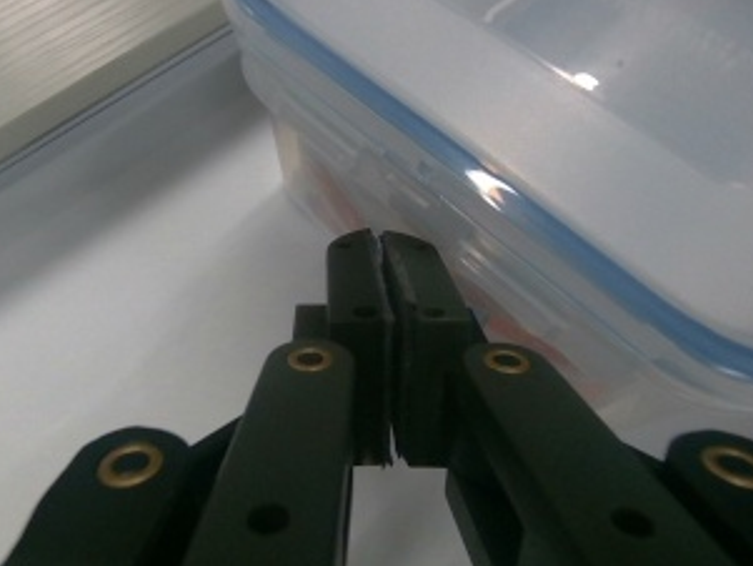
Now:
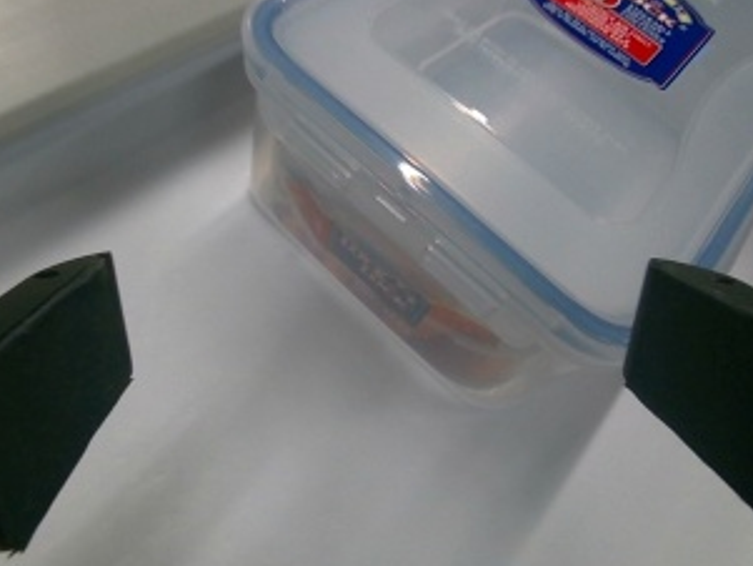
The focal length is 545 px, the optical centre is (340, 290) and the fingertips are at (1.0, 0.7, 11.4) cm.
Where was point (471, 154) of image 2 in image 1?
[540, 117]
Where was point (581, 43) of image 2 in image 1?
out of view
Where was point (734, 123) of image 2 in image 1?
out of view
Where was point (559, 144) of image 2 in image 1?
[681, 85]
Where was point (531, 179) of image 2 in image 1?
[629, 140]
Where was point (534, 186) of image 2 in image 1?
[632, 150]
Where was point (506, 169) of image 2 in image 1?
[591, 131]
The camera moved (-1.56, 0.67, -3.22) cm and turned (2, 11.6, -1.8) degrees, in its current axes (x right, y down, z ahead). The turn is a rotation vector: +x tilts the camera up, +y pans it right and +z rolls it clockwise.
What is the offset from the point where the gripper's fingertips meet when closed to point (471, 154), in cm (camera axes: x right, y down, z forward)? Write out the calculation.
Same point in image 1: (540, 117)
Lens distortion: small
With the camera's turn undone = (540, 117) rotated by (-2, -11.6, 1.8) degrees = (425, 150)
Parallax in x = 425 - 471 = -46 px
Pixels from centre = 425 - 340 = 85 px
Depth = (focal length * move right - pixels from centre * move ahead) / parallax = (545 * (-1.56) - 85 * (-3.22)) / (-46) = (-850.2 - (-273.7)) / (-46) = -576.5 / (-46) = 12.5 cm
Right of the camera = (x - centre x) * depth / focal length = (471 - 340) * 12.5 / 545 = 3.0 cm
Down from the camera = (y - centre y) * depth / focal length = (154 - 290) * 12.5 / 545 = -3.1 cm
From the fingertips = (right, down, depth) - fingertips = (3.0, -3.1, 12.5) - (1.0, 0.7, 11.4) = (2.0, -3.8, 1.1) cm
If I closed now, would that point be between the fingertips? no
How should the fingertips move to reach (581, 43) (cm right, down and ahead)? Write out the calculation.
Same point in image 1: out of view, so can't triangulate
Depth ~ 14.5 cm
Right of the camera = (x - centre x) * depth / focal length = (581 - 340) * 14.5 / 545 = 6.4 cm
Down from the camera = (y - centre y) * depth / focal length = (43 - 290) * 14.5 / 545 = -6.6 cm
From the fingertips = (right, down, depth) - fingertips = (6.4, -6.6, 14.5) - (1.0, 0.7, 11.4) = (5.4, -7.3, 3.1) cm
If I closed now, would that point be between the fingertips? no
